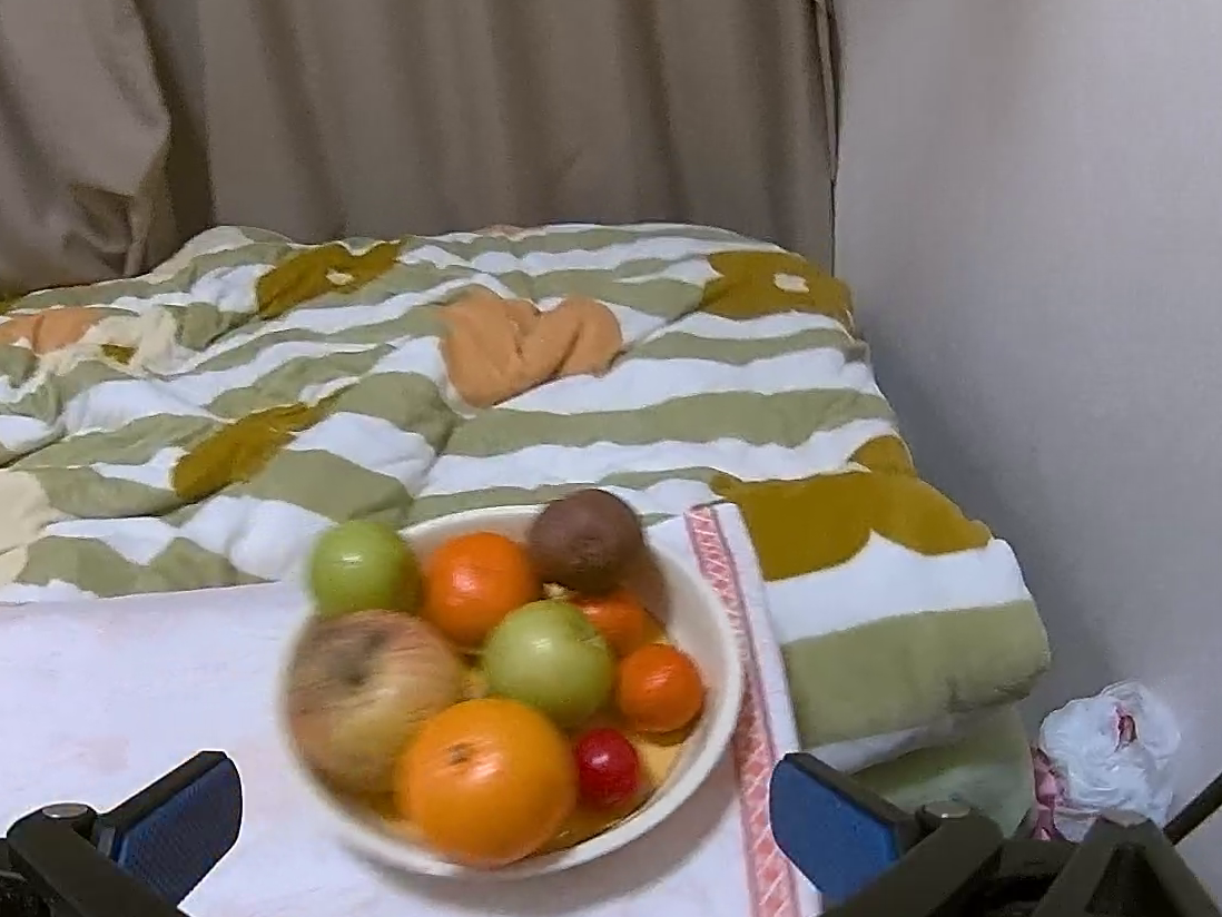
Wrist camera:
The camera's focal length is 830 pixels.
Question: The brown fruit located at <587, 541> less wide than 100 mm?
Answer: Yes.

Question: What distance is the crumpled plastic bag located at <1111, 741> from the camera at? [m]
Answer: 0.573 m.

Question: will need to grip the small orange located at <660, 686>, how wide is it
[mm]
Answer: 37 mm.

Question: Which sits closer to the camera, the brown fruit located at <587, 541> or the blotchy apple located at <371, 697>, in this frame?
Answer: The blotchy apple.

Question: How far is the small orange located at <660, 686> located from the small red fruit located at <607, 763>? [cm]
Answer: 4.1 cm.

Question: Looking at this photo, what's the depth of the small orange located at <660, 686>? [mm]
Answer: 330 mm.

